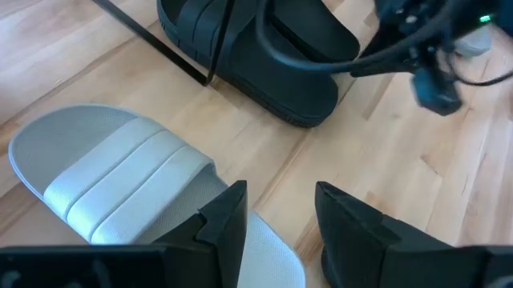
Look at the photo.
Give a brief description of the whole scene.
A black two-jawed gripper is at the bottom of the view, above a light wooden surface. A pale grey slide sandal lies at the left, with black footwear behind it near the top. A dark cable and a blurry dark device with a small green light are at the upper right.

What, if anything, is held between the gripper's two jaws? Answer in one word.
Nothing

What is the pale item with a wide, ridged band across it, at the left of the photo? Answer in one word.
Sandal

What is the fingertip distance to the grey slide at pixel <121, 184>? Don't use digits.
Five inches.

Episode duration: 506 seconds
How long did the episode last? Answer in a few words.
506 seconds

